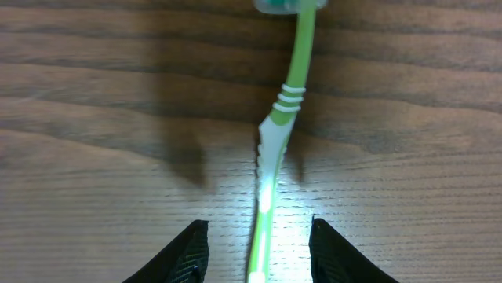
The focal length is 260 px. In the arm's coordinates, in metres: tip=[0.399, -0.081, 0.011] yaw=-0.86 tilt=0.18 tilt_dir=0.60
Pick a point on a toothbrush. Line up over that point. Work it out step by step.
Toothbrush: pixel (276, 126)
Where the gripper would land: (250, 205)
Gap right in the picture ≈ 0.009 m
Gap up in the picture ≈ 0.038 m
Picture right, in the arm's axes = (cos(yaw), sin(yaw)) = (cos(-0.86), sin(-0.86)) = (0.652, -0.758)
Picture up, in the arm's axes = (-sin(yaw), cos(yaw)) = (0.758, 0.652)
Move = gap right × picture right + gap up × picture up = 0.009 × (0.652, -0.758) + 0.038 × (0.758, 0.652) = (0.035, 0.018) m
Goal = tip + move = (0.399, -0.081) + (0.035, 0.018) = (0.434, -0.063) m
Distance to move = √(0.035² + 0.018²) = 0.039 m
Lined up before moving (within 0.02 m)? 0.039 ≥ 0.02, so no
